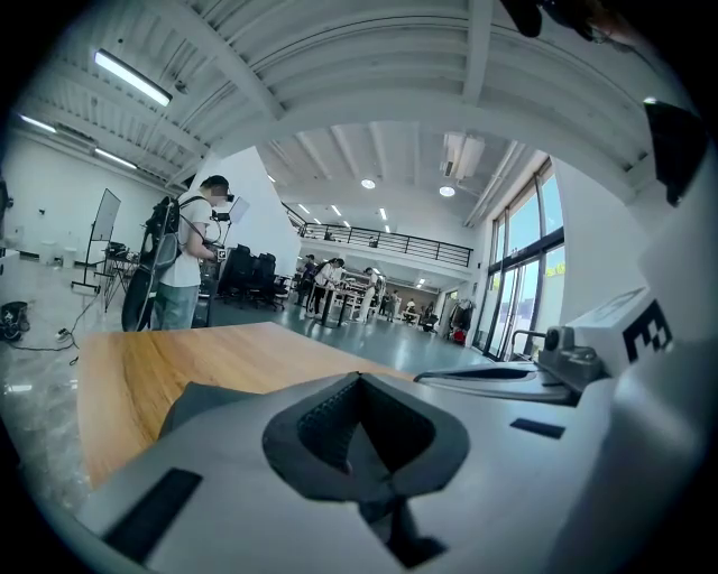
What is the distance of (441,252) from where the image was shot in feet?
19.454

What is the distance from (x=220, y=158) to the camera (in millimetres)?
1973

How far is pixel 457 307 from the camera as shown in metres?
5.062

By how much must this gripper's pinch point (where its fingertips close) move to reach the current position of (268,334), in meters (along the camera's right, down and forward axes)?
(-0.515, 0.212, 0.773)

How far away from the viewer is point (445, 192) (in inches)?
192.38

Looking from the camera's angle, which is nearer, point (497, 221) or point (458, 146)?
point (458, 146)

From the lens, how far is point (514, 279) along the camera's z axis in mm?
3215

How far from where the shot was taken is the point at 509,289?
3414 mm

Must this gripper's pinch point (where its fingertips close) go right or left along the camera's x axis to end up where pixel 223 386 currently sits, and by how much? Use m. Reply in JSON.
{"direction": "left", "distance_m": 0.394}

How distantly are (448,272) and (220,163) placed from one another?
7075mm

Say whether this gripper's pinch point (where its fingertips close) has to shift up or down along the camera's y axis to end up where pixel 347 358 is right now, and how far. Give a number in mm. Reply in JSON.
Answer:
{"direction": "down", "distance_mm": 329}

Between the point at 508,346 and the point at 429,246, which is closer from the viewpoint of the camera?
the point at 508,346

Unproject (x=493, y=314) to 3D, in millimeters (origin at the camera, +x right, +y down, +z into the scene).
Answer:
(3792, 729, 3942)

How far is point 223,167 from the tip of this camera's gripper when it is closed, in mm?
3994

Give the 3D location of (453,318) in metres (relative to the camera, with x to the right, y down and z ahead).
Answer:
(3.178, 1.009, 5.070)

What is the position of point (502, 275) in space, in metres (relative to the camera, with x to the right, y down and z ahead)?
(3.991, -0.366, 3.810)

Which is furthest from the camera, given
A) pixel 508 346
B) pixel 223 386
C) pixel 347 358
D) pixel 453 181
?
pixel 453 181

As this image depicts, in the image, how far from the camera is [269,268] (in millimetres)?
3628

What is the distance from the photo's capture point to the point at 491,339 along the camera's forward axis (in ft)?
11.960

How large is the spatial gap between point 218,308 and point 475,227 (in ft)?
26.964

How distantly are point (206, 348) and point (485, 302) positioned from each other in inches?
241.89

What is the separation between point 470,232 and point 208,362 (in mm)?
7609

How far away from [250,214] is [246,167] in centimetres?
107.4

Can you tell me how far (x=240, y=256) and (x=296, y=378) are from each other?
341.7cm

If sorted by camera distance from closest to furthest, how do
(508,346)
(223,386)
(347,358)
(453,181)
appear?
(223,386)
(347,358)
(508,346)
(453,181)

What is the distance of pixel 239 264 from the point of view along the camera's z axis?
301.8cm
